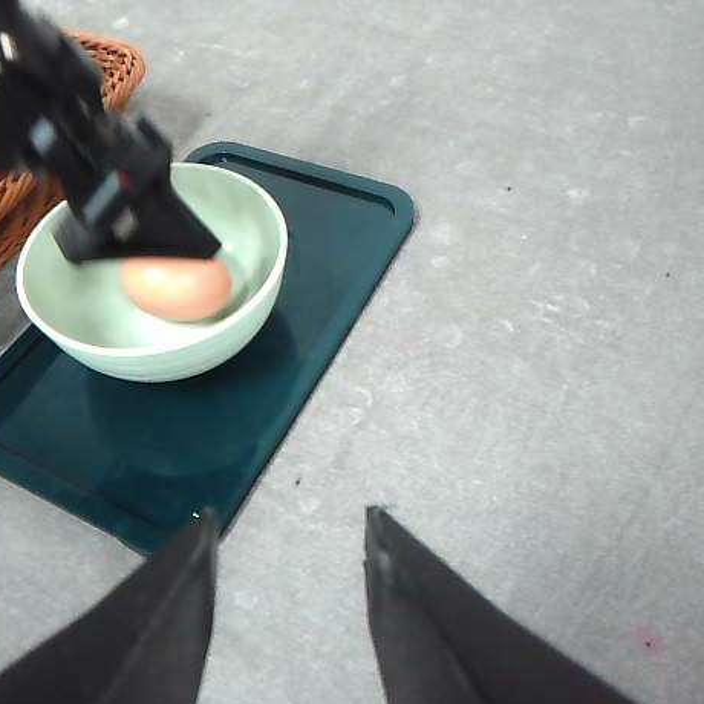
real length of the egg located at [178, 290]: 55 millimetres.
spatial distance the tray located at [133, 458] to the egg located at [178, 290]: 87 millimetres.
